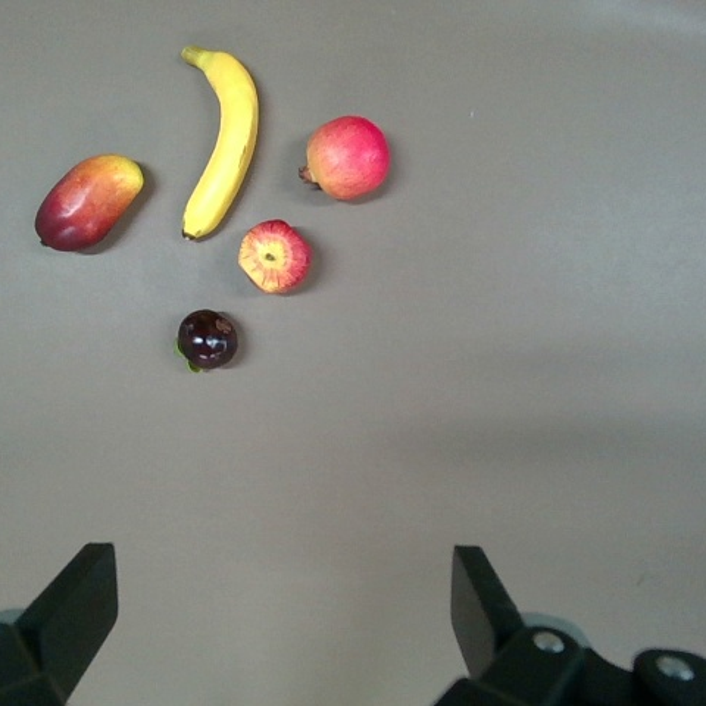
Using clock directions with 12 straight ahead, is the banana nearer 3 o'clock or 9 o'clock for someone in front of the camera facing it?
3 o'clock
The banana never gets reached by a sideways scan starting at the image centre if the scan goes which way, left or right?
right
